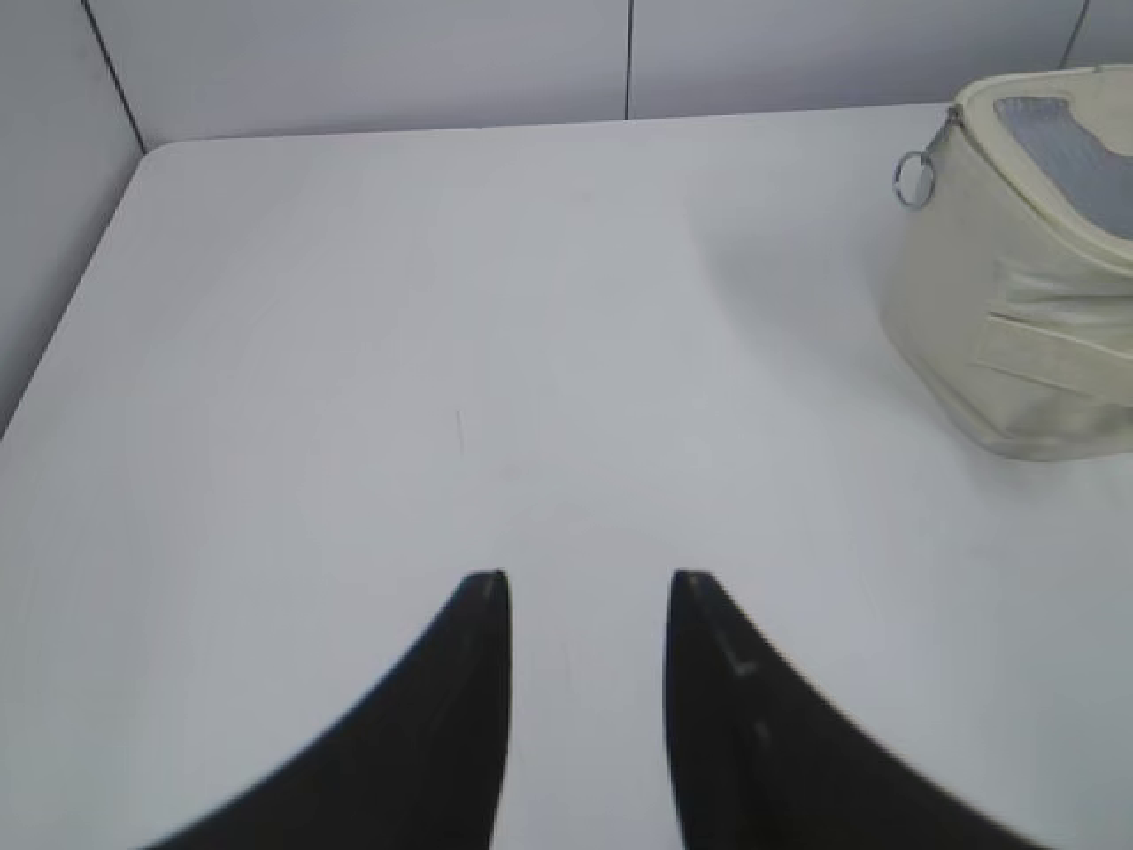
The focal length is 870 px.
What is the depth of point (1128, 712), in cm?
35.5
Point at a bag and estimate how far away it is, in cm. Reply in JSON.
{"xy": [1027, 301], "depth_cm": 39.2}
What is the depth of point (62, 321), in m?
0.522
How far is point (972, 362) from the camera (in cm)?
42.5
